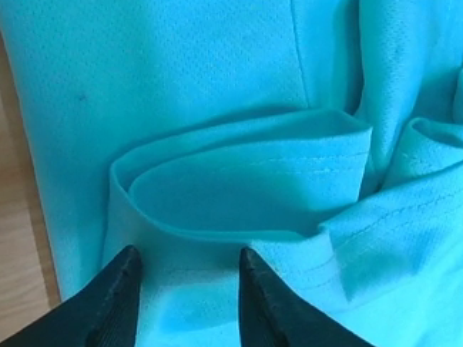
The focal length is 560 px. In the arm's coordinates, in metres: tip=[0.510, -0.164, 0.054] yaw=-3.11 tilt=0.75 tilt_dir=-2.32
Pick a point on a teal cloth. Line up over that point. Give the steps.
Teal cloth: pixel (254, 33)
Spot straight below the gripper: (180, 260)
Gap right in the picture ≈ 0.041 m
Gap up in the picture ≈ 0.057 m
Picture right, in the arm's axes = (cos(yaw), sin(yaw)) = (cos(-3.11), sin(-3.11)) = (-1.000, -0.032)
Picture up, in the arm's axes = (-sin(yaw), cos(yaw)) = (0.032, -1.000)
Move = gap right * picture right + gap up * picture up = 0.041 * (-1.000, -0.032) + 0.057 * (0.032, -1.000) = (-0.039, -0.058) m
New position = tip + move = (0.510, -0.164) + (-0.039, -0.058) = (0.471, -0.222) m
Distance to move = sqrt((-0.039)^2 + (-0.058)^2) = 0.070 m
Lined up before moving (within 0.02 m)? 0.070 >= 0.02, so no
